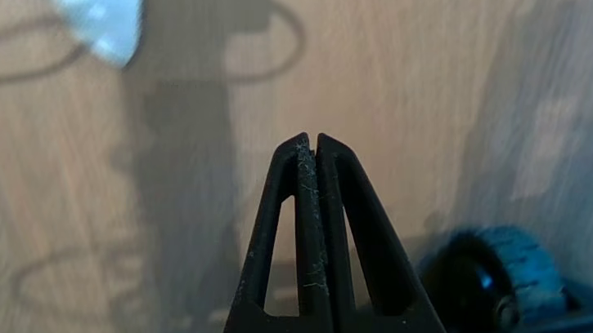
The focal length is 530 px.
Point <78, 15> and point <189, 316>: which one is nearer to the camera?
It looks like point <78, 15> is nearer.

Distance from camera: which is greater, point <89, 91> or point <563, 243>?
I think point <563, 243>.

Work out how far point <78, 15> is from point <189, 316>.
Approximately 343 mm.

how far away is point <474, 243> from the camera in this shot
That's 558 mm.

